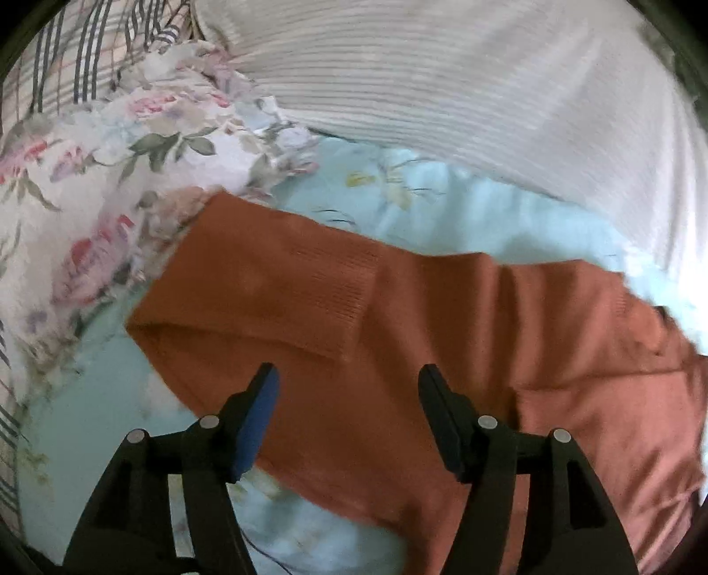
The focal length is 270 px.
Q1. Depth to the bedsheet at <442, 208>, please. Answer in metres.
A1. around 0.230 metres

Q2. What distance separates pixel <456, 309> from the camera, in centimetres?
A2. around 16.5 centimetres

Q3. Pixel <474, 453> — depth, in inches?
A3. around 2.6 inches

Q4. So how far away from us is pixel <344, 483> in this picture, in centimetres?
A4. around 12.1 centimetres

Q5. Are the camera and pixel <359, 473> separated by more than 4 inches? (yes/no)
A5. yes

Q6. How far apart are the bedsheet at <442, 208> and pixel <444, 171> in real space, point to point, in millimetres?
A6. around 62 millimetres

